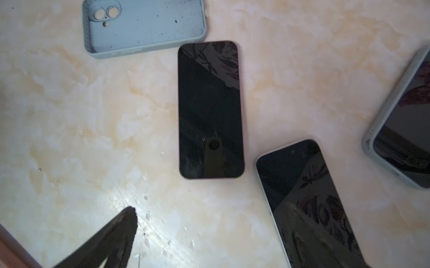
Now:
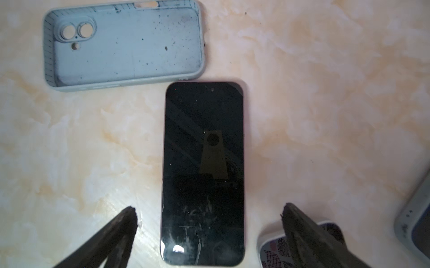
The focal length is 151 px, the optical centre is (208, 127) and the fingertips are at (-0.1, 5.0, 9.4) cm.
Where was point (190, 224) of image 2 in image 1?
[202, 148]
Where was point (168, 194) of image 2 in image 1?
[183, 128]
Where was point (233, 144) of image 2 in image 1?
[231, 88]
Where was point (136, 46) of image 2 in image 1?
[152, 21]
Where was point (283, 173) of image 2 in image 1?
[272, 109]
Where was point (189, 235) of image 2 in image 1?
[201, 157]
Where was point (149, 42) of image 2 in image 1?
[162, 17]
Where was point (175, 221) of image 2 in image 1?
[189, 147]
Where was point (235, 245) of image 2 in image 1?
[237, 161]
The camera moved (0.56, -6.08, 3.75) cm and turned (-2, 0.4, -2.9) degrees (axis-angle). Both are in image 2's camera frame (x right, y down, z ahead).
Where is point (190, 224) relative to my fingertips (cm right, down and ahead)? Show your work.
Match in image 1: (202, 148)
Lens distortion: small
Corrected for the turn = (202, 148) rotated by (2, -0.4, 2.9) degrees = (200, 142)
Shift in y = 142 - 224 = -82 px
Pixels from centre = 142 - 127 = 15 px
Depth = (focal length * move down - pixels from centre * move ahead) / shift = (151 * (-6.08) - 15 * 3.75) / (-82) = (-918.08 - 56.25) / (-82) = -974.33 / (-82) = 11.9 cm
Right of the camera: about -1.4 cm
Down from the camera: about 7.2 cm
From the fingertips = (right, down, depth) - fingertips = (-1.4, 7.2, 11.9) - (-0.1, 5.0, 9.4) = (-1.3, 2.2, 2.5) cm
Would closing now pinch that exact spot? no
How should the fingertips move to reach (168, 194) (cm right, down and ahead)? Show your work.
Match in image 1: (183, 128)
Lens distortion: small
Corrected for the turn = (183, 128) rotated by (2, -0.4, 2.9) degrees = (182, 121)
Shift in y = 121 - 194 = -73 px
Pixels from centre = 121 - 127 = -6 px
Depth = (focal length * move down - pixels from centre * move ahead) / shift = (151 * (-6.08) - (-6) * 3.75) / (-73) = (-918.08 - (-22.5)) / (-73) = -895.58 / (-73) = 12.3 cm
Right of the camera: about -3.3 cm
Down from the camera: about 5.2 cm
From the fingertips = (right, down, depth) - fingertips = (-3.3, 5.2, 12.3) - (-0.1, 5.0, 9.4) = (-3.2, 0.2, 2.9) cm
Would closing now pinch that exact spot? no
